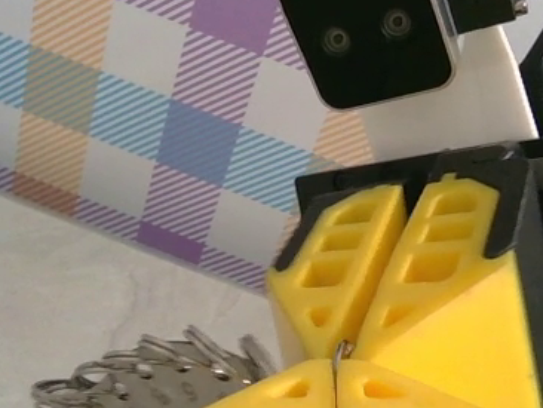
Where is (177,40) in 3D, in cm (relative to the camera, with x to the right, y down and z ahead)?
(-10.4, -18.2, 65.4)

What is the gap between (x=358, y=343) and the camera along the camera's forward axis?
101 mm

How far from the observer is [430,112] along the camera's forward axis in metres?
0.170

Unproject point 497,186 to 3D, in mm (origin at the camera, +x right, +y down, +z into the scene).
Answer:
(52, -4, 129)

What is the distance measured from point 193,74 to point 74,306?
27.7cm

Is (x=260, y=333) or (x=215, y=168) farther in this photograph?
(x=215, y=168)

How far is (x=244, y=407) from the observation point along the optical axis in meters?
0.077

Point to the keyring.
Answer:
[134, 390]

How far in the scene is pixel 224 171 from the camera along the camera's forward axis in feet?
2.354

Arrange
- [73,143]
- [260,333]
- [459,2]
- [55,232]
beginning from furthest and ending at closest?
1. [73,143]
2. [55,232]
3. [260,333]
4. [459,2]

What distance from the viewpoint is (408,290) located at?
0.356ft

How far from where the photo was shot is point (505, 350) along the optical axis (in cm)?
10.4

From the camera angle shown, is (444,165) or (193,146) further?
(193,146)

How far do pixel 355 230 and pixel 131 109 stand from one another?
0.614 m

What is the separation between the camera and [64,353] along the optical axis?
557mm

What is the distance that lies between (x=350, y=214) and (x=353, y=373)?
6.5 cm

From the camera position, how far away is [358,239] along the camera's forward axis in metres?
0.133

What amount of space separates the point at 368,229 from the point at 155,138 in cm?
61.4
